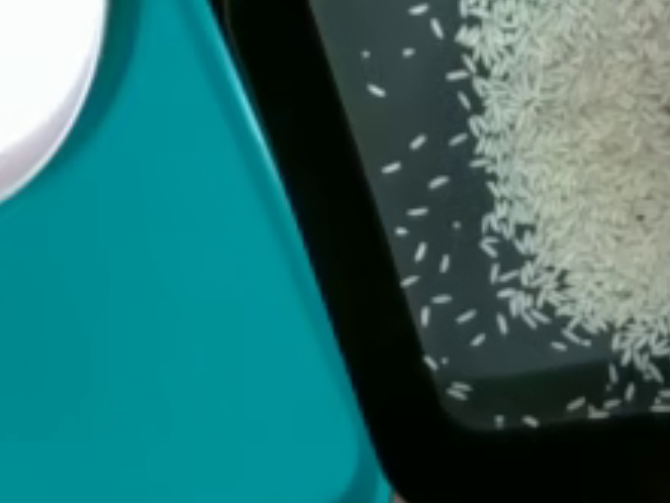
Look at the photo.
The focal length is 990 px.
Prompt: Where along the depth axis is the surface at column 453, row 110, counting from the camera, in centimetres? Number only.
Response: 29.8

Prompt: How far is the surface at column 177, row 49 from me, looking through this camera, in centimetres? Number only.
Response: 31.6

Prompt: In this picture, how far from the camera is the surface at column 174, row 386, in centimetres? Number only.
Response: 36.5

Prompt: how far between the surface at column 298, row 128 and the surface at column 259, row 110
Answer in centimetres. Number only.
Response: 1.4

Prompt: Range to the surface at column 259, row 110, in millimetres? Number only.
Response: 302

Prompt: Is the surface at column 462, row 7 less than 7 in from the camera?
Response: No

